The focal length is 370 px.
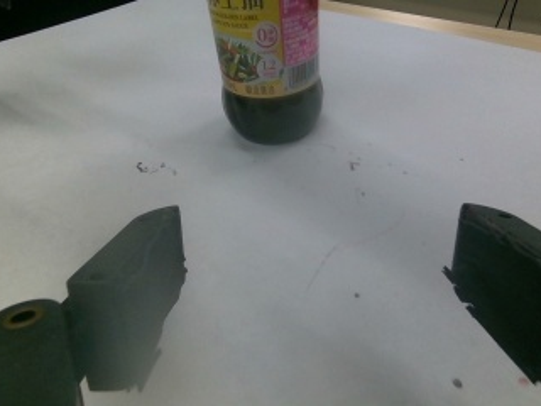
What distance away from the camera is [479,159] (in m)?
0.21

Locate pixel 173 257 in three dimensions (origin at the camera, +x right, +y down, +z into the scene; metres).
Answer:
(-0.023, 0.013, 0.087)

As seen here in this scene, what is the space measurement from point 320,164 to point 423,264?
0.09m

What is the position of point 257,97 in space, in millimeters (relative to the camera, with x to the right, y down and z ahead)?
(-7, -60, 211)

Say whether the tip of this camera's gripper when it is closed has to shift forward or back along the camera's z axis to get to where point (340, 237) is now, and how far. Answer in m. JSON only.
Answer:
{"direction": "forward", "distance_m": 0.064}

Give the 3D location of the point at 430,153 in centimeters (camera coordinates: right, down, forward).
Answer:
(9.6, -3.0, 21.7)

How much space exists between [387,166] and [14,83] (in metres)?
0.35

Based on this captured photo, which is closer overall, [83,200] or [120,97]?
[83,200]

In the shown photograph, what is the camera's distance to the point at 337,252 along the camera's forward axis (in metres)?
0.17

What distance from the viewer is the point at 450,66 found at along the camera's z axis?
29.7cm

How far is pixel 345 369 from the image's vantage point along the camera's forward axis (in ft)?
0.43

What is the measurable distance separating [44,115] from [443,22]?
16.98 inches

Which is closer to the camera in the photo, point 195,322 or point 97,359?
point 97,359

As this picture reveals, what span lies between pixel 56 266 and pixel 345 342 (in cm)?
13.9

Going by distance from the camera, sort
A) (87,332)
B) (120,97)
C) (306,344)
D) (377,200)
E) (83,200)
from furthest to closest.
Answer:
(120,97), (83,200), (377,200), (306,344), (87,332)

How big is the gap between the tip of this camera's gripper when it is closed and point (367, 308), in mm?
57

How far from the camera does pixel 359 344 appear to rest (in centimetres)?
13.7

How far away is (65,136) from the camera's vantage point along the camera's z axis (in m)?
0.27

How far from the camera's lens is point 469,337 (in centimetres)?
13.4

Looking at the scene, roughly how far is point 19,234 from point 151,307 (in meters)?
0.17

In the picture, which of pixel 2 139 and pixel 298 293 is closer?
pixel 298 293

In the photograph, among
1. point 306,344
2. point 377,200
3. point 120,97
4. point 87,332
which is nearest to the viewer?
point 87,332

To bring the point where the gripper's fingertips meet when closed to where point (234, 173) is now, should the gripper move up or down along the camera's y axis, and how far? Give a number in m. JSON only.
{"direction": "up", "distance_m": 0.024}

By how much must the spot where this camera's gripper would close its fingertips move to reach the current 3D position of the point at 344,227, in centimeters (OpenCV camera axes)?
(2.3, 0.6, 6.8)

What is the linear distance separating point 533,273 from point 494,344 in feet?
0.26

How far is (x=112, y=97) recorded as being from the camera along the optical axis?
0.31m

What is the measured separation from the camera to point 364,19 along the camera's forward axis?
39.4 cm
